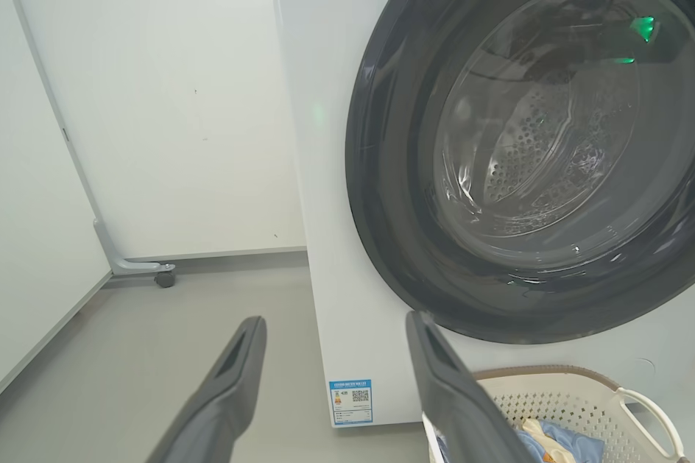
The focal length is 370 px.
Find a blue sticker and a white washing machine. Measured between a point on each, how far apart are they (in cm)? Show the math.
Blue sticker: at (349, 392), depth: about 56.3 cm
White washing machine: at (545, 140), depth: about 44.6 cm
Difference in the image plane: about 42.2 cm
Depth difference = 56.3 - 44.6 = 11.7 cm
Total distance = sqrt(difference in the image plane^2 + depth difference^2) = sqrt(42.2^2 + 11.7^2) = 43.8 cm
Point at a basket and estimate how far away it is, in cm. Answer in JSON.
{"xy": [562, 394], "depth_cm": 54.3}
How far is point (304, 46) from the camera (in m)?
0.342
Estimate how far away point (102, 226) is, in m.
0.984
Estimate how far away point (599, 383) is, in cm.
50.9
